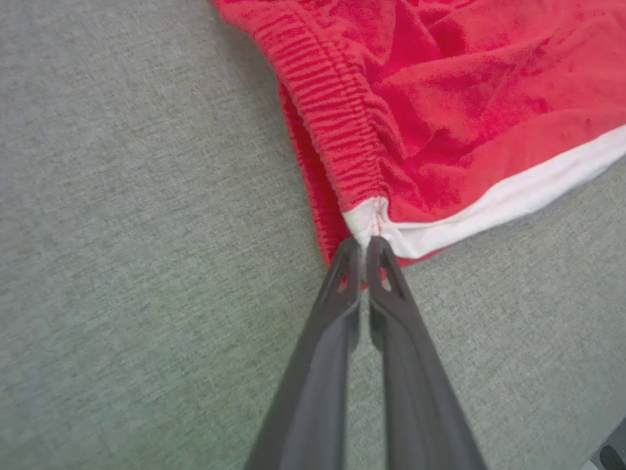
**From the camera, how far is the point at (375, 185) (centimetres)? Leave out the unit.**
11.0

**what depth is the point at (127, 280) at
In centimetres, please. Leave out the unit.**
11.2

**Which is the more distant of the point at (572, 214) and the point at (416, 100)?**
point at (572, 214)

**Farther one, the point at (581, 27) or the point at (313, 192)?**
point at (581, 27)

**please estimate depth for the point at (497, 192)
In centimetres, please. Leave out the unit.**
12.8

